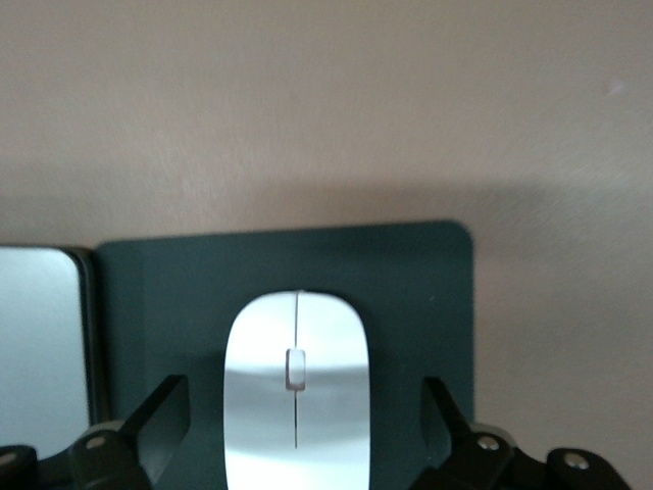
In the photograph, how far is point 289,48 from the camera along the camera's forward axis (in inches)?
6.14

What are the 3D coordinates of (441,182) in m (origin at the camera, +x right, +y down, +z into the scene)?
(0.046, -0.028, 0.163)

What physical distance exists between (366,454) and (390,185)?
0.360 feet

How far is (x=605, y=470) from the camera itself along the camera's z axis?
9.4cm

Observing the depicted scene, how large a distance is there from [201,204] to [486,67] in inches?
5.04

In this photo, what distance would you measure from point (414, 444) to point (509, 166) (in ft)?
0.42

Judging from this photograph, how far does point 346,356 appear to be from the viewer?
15.7 centimetres

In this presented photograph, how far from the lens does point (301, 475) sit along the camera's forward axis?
0.16 meters

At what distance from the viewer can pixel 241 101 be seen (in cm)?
15.8

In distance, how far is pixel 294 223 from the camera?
6.49 inches

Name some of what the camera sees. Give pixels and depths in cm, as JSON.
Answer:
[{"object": "white mouse", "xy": [296, 398], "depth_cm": 15.4}]

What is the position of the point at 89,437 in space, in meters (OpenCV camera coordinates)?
(-0.064, 0.050, 0.104)

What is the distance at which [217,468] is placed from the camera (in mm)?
178

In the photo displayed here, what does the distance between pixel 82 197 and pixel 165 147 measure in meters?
0.04

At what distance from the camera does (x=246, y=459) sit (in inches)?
6.05
